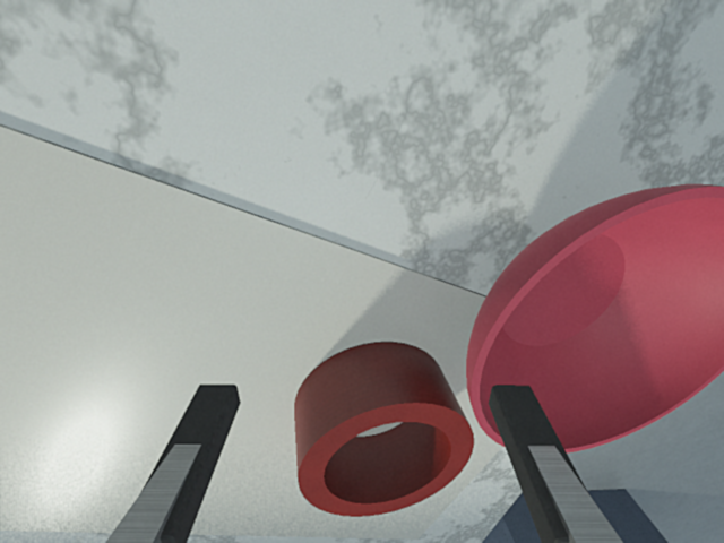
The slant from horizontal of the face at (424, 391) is 90 deg.
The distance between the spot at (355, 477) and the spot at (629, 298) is 0.210 meters.
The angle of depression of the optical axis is 57 deg.
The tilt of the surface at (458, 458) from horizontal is 0 deg.
